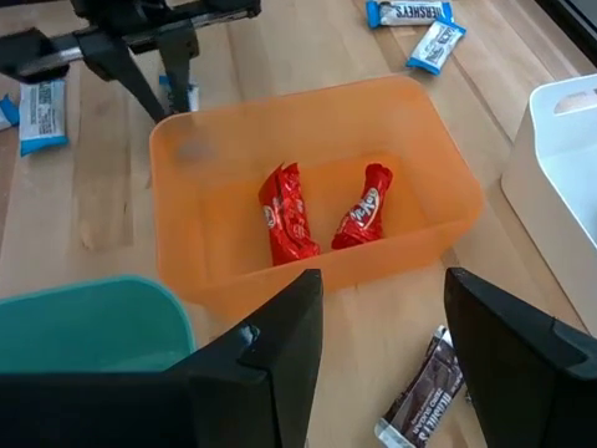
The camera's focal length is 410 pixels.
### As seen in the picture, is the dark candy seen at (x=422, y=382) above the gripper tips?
No

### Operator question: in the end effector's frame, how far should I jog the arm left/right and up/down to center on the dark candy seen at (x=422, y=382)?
0.027 m to the right, 0.113 m down

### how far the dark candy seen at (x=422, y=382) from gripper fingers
Approximately 0.147 m

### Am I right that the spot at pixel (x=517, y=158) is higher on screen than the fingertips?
Yes

